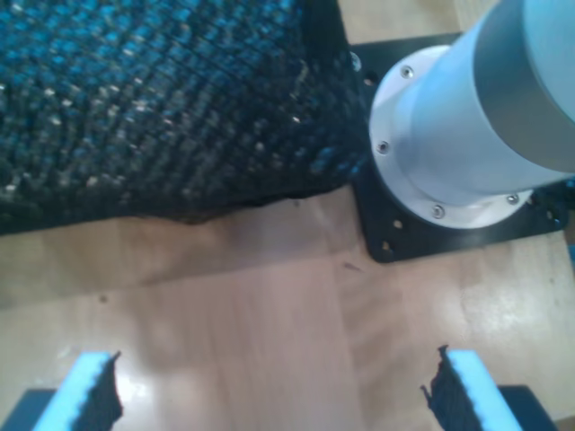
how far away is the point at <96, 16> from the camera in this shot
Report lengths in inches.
~9.9 inches.
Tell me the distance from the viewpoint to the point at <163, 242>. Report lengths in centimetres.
~33.6 centimetres.
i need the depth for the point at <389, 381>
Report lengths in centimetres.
~35.2 centimetres.
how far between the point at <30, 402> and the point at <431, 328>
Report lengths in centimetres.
~29.1 centimetres.
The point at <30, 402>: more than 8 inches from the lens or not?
No.
